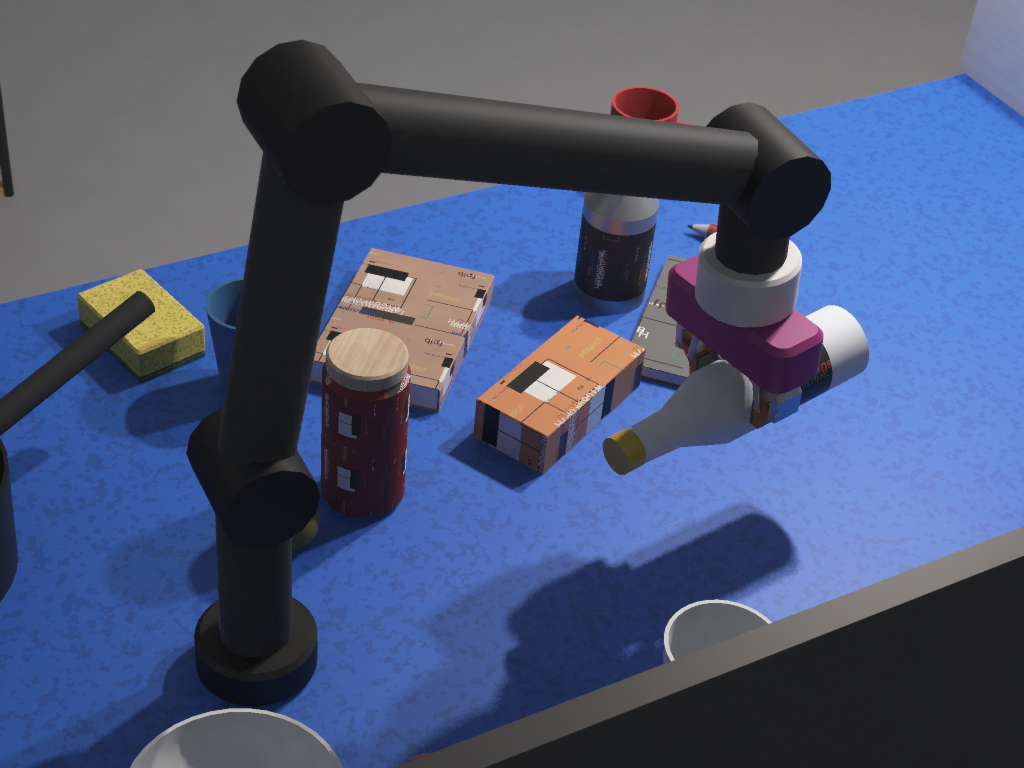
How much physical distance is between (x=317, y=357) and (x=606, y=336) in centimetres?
25.2

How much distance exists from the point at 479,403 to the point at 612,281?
0.220 metres

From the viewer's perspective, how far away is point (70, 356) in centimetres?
136.1

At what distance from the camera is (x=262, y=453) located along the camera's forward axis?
112.1 centimetres

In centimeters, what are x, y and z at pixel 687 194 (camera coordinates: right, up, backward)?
(11.5, 12.5, -115.7)

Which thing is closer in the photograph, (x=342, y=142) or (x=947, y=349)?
(x=342, y=142)

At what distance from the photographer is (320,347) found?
5.005ft

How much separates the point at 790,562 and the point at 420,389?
0.345 metres

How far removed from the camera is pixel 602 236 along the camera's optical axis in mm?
1584

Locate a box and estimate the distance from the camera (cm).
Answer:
[558,394], 147.6 cm

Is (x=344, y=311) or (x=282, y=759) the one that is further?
(x=344, y=311)

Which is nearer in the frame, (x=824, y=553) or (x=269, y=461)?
(x=269, y=461)

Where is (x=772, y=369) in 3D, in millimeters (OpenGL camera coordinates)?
(185, 10, -1249)

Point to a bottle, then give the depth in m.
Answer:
[730, 398], 1.309 m

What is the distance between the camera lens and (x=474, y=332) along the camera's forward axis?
1.592 meters

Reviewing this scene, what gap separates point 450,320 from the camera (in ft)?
5.147

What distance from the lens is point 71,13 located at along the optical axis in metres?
3.241

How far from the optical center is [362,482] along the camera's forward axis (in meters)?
1.374

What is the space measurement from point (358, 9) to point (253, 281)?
237.7 cm
